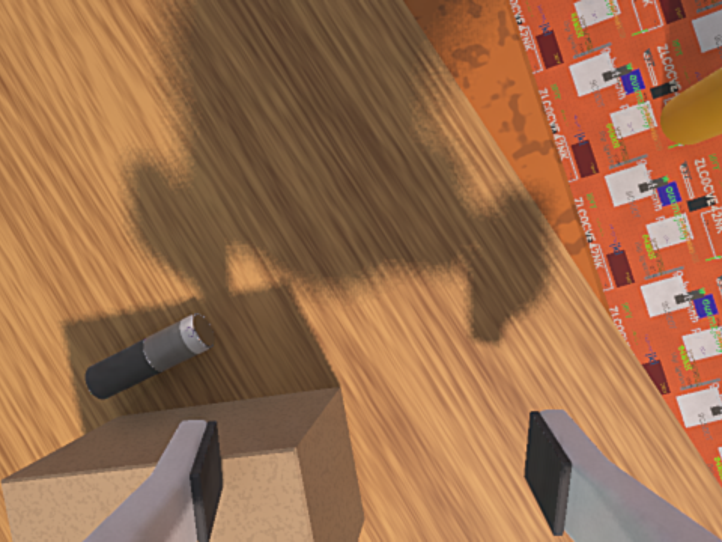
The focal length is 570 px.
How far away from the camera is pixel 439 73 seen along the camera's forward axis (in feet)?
0.653

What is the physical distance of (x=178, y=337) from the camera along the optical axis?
205 millimetres

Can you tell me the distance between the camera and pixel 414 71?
20.0 cm

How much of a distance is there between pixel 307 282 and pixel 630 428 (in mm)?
121

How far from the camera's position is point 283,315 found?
0.213m

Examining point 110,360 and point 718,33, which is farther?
point 718,33

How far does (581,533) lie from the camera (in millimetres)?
131

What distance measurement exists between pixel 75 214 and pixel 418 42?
0.484ft

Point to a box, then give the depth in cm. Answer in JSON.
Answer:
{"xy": [262, 467], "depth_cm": 15.1}

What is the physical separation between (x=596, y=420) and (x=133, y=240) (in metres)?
0.182

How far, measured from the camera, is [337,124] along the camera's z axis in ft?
0.675

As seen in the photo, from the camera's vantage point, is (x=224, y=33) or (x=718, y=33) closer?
(x=224, y=33)

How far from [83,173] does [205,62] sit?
0.217 ft

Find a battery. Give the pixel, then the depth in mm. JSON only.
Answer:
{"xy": [149, 357], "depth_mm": 207}

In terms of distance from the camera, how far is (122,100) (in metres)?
0.218

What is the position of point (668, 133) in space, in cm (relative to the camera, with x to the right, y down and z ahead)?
(52.9, -23.8, 101.5)

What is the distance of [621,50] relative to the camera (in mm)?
1034

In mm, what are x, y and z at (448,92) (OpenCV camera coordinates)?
(30, -61, 199)
